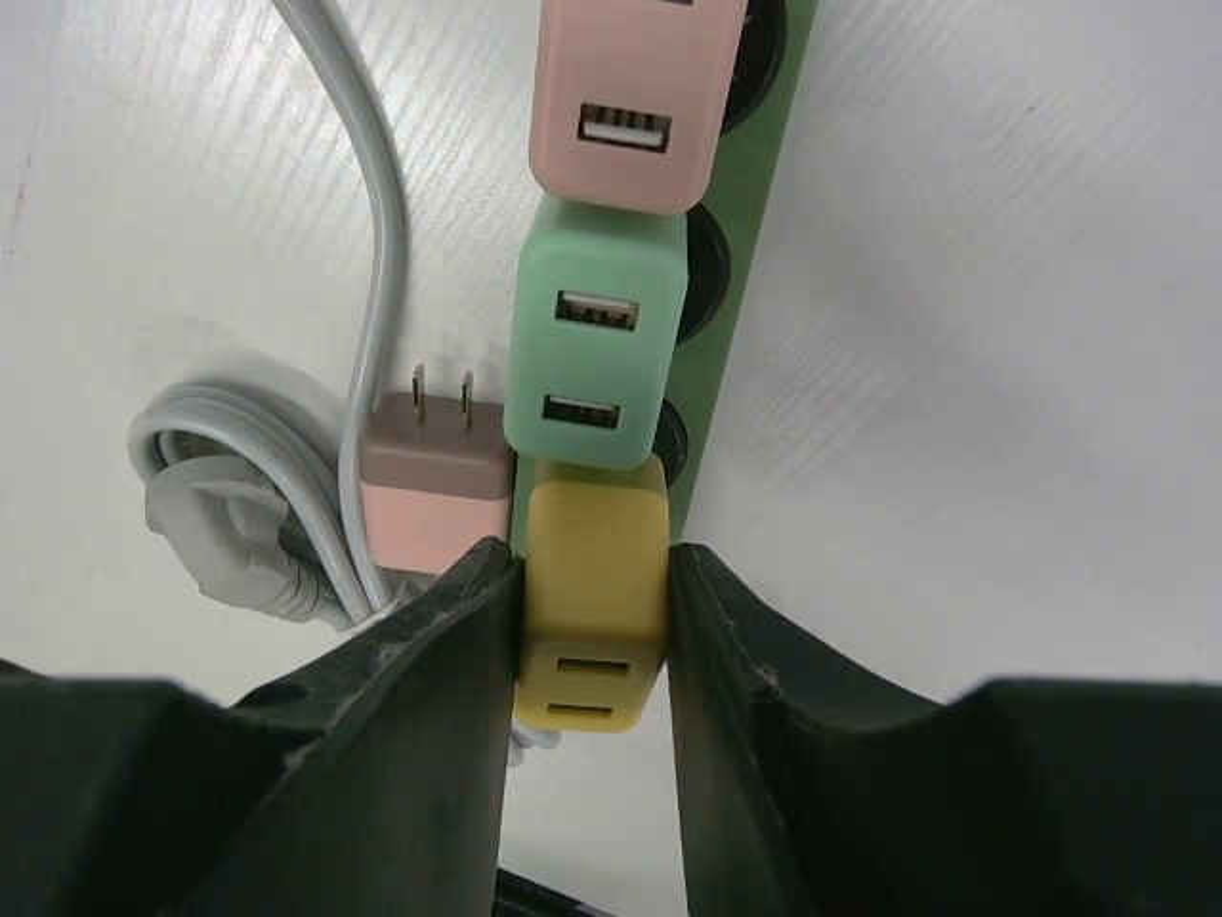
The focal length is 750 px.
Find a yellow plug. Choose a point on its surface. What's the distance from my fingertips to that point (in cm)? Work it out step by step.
Where the fingertips would meet: pixel (593, 547), depth ~ 14.9 cm
Yellow plug: pixel (596, 524), depth ~ 13.6 cm
Forward = object depth - fingertip depth = 13.6 - 14.9 = -1.3 cm
Right of the fingertips ~ 0.1 cm
Down from the fingertips ~ -0.6 cm
Straight-line distance = sqrt(forward**2 + right**2 + down**2) = sqrt((-1.3)**2 + 0.1**2 + (-0.6)**2) = 1.4 cm
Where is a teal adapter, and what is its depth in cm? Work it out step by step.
Pixel: (600, 272)
Edge pixels: (514, 323), (673, 346)
Size in the image = sqrt((673 - 514)**2 + (346 - 323)**2) = 161 px
True size ~ 2.5 cm
Depth = focal length * true size / size in the image = 750 * 2.5 / 161 = 11.6 cm
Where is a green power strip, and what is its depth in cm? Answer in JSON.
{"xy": [749, 151], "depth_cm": 14.6}
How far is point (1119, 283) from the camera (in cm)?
18.3
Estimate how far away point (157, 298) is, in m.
0.199
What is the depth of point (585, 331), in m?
0.117
